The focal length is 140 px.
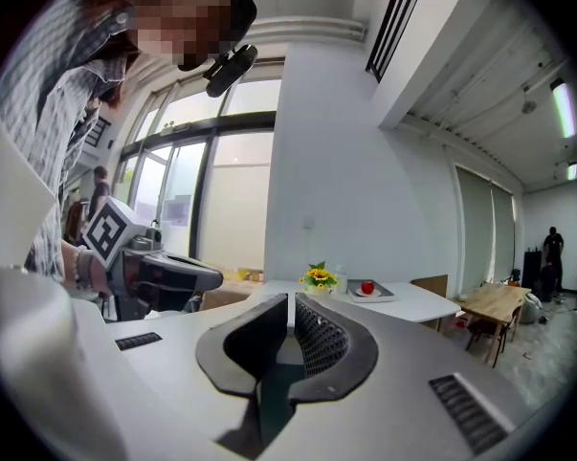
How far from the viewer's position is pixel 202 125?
158.4 centimetres

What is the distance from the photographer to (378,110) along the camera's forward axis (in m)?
1.149

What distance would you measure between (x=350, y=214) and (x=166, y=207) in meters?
2.304

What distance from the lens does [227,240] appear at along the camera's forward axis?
1.596m

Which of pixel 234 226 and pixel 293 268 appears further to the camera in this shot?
pixel 234 226

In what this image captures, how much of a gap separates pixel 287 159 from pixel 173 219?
65.01 inches

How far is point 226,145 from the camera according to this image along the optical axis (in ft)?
5.467

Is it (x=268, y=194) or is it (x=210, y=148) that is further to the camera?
(x=210, y=148)

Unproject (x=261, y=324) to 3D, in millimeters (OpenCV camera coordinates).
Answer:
(-15, 53, 73)

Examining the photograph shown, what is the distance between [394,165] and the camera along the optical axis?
3.929ft

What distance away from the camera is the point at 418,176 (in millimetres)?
1176

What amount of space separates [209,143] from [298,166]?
132.8cm

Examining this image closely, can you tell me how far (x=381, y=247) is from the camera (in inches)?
46.32

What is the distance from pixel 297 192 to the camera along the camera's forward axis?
4.086 feet

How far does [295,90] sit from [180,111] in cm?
210.8

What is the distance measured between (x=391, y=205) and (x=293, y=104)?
4.915ft

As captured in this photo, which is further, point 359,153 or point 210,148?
point 210,148

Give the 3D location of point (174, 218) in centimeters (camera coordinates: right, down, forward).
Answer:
(-151.1, -14.5, 162.3)

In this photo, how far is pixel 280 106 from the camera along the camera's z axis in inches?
51.11

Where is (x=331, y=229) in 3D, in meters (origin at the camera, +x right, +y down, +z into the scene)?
(0.371, -0.011, 1.213)

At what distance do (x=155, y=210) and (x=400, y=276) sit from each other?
10.131 ft
